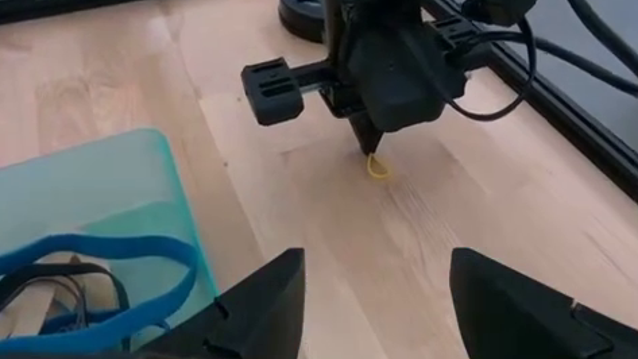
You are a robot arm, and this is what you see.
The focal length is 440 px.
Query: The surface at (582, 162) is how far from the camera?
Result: 15.0 inches.
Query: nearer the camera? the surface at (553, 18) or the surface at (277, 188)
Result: The surface at (277, 188).
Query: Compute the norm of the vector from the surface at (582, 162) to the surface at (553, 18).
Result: 84.3 inches.
